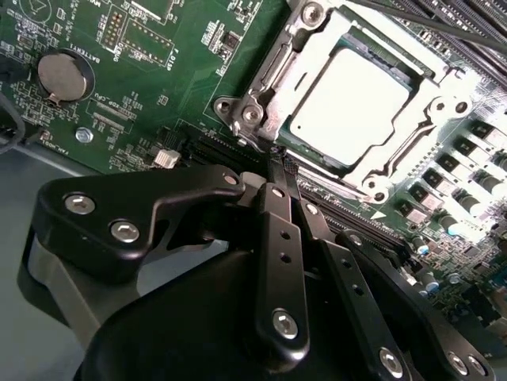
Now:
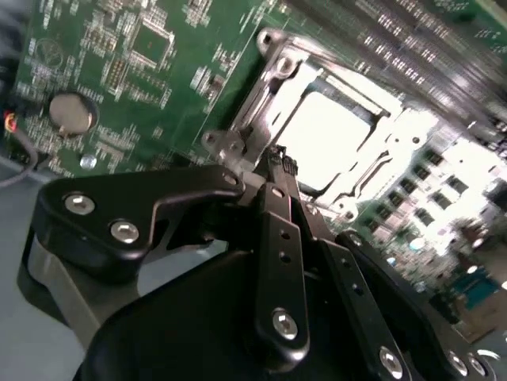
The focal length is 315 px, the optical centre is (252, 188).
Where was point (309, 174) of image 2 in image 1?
[336, 147]
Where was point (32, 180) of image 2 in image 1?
[20, 155]
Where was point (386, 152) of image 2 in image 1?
[426, 122]
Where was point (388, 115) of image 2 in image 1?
[432, 77]
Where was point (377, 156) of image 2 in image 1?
[415, 127]
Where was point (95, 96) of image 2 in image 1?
[90, 56]
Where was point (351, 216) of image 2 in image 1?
[381, 197]
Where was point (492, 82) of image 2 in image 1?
out of view
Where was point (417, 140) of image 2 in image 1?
[462, 108]
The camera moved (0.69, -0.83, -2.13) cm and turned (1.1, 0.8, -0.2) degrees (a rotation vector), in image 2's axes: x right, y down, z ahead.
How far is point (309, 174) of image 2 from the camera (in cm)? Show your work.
Match in image 1: (336, 147)
Lens distortion: small
With the camera's turn undone = (336, 147) rotated by (-1.1, -0.8, 0.2) degrees = (331, 154)
Disparity in x = 331 - 309 = 22 px
Pixels from centre = 331 - 252 = 79 px
Depth = (focal length × move right - pixels from centre × move ahead) / disparity = (315 × 0.69 - 79 × (-2.13)) / 22 = (217.35 - (-168.27)) / 22 = 385.62 / 22 = 17.5 cm
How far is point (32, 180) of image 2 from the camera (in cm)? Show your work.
Match in image 1: (20, 155)
Lens distortion: small
With the camera's turn undone = (20, 155) rotated by (-1.1, -0.8, 0.2) degrees = (14, 160)
Disparity in y = 160 - 180 = -20 px
Pixels from centre = 160 - 188 = -28 px
Depth = (focal length × move down - pixels from centre × move ahead) / disparity = (315 × (-0.83) - (-28) × (-2.13)) / (-20) = (-261.45 - 59.64) / (-20) = -321.09 / (-20) = 16.1 cm
